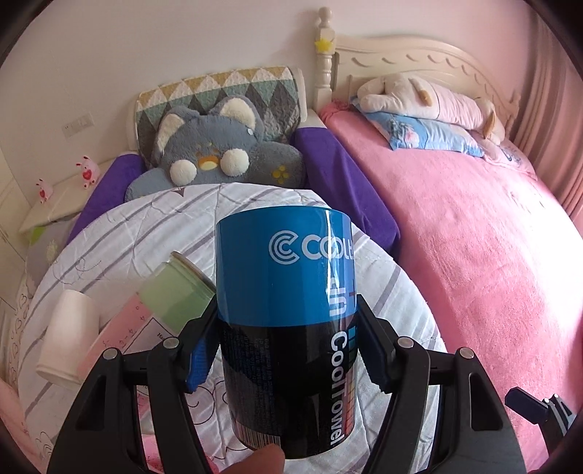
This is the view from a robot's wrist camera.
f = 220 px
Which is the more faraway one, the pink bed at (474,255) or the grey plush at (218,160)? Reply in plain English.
My answer is the grey plush.
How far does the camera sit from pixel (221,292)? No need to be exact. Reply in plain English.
Approximately 9 centimetres.
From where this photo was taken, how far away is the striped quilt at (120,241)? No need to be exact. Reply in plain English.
Estimated at 24 centimetres.
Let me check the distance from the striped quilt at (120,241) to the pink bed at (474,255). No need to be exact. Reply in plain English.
I get 70 centimetres.
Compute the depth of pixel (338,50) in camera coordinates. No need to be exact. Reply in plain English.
It's roughly 70 centimetres from the lens.
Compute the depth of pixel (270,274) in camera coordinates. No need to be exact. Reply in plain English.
It's roughly 8 centimetres from the lens.
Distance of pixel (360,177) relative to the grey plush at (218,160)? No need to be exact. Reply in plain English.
Looks like 45 centimetres.
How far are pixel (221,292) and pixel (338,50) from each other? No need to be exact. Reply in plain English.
Looks like 108 centimetres.
